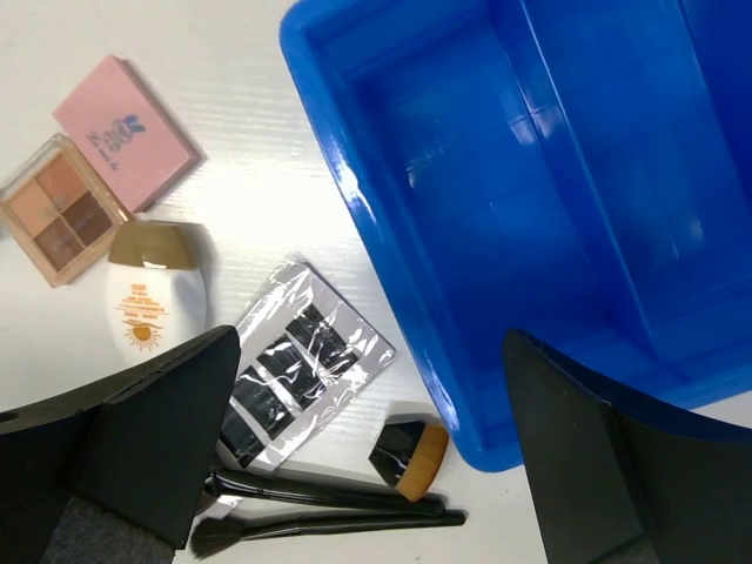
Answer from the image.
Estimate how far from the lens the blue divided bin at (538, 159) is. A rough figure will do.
It's 24 cm away.
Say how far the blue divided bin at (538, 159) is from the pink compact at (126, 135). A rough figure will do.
Straight line: 23 cm.
